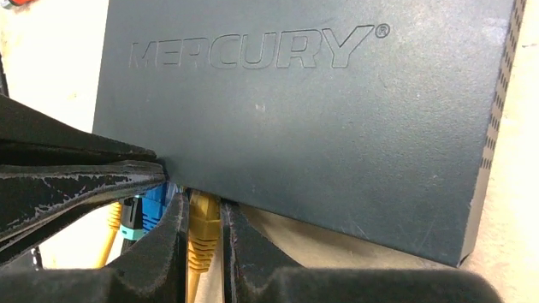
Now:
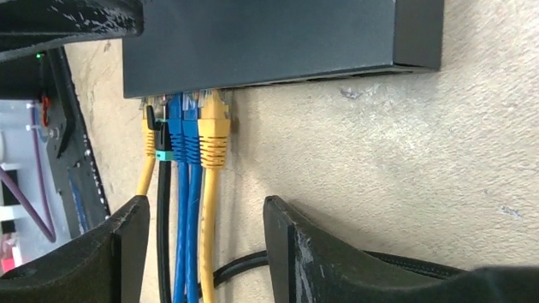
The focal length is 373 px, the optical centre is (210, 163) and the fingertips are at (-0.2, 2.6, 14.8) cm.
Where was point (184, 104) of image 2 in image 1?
[169, 191]
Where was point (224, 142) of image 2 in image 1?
[213, 245]
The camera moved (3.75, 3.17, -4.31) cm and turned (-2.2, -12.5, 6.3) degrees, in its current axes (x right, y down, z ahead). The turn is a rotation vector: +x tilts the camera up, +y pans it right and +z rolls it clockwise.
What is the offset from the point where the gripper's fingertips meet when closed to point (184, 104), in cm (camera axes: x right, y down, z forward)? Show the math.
Match in image 1: (169, 191)
Lens distortion: small
Corrected for the turn = (169, 191) rotated by (2.2, 12.5, -6.3) degrees = (253, 176)
Parallax in y = 176 − 104 = 72 px
Pixels from centre = 176 − 163 = 13 px
Depth = (focal length × move down − pixels from centre × move ahead) / parallax = (373 × 3.17 − 13 × (-4.31)) / 72 = (1182.41 − (-56.03)) / 72 = 1238.44 / 72 = 17.2 cm
Right of the camera = (x − centre x) × depth / focal length = (184 − 210) × 17.2 / 373 = -1.2 cm
Down from the camera = (y − centre y) × depth / focal length = (104 − 163) × 17.2 / 373 = -2.7 cm
From the fingertips = (right, down, depth) − fingertips = (-1.2, -2.7, 17.2) − (-0.2, 2.6, 14.8) = (-1.0, -5.3, 2.4) cm
Would closing now pinch that exact spot? no
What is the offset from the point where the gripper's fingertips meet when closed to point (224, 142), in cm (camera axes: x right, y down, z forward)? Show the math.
Match in image 1: (213, 245)
Lens distortion: small
Corrected for the turn = (213, 245) rotated by (2.2, 12.5, -6.3) degrees = (304, 227)
Parallax in y = 227 − 142 = 85 px
Pixels from centre = 227 − 163 = 64 px
Depth = (focal length × move down − pixels from centre × move ahead) / parallax = (373 × 3.17 − 64 × (-4.31)) / 85 = (1182.41 − (-275.84)) / 85 = 1458.25 / 85 = 17.2 cm
Right of the camera = (x − centre x) × depth / focal length = (224 − 210) × 17.2 / 373 = 0.6 cm
Down from the camera = (y − centre y) × depth / focal length = (142 − 163) × 17.2 / 373 = -1.0 cm
From the fingertips = (right, down, depth) − fingertips = (0.6, -1.0, 17.2) − (-0.2, 2.6, 14.8) = (0.8, -3.6, 2.4) cm
Would closing now pinch that exact spot? no
